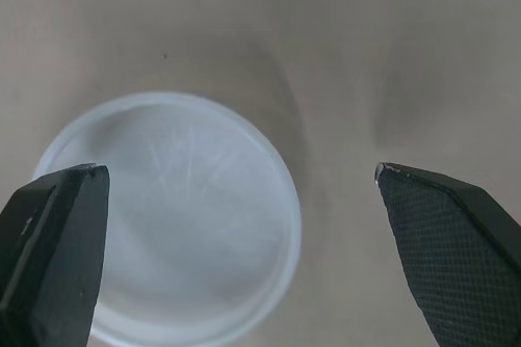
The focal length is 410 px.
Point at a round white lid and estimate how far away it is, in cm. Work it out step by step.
Pixel: (173, 230)
Endpoints: (131, 95), (224, 345)
Size in the image = sqrt((224 - 131)^2 + (345 - 95)^2) = 267 px
Actual size: about 7.1 cm
Depth = focal length * actual size / size in the image = 410 * 7.1 / 267 = 10.9 cm
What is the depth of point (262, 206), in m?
0.109
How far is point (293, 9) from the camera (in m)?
0.107
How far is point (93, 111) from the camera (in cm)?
10.8
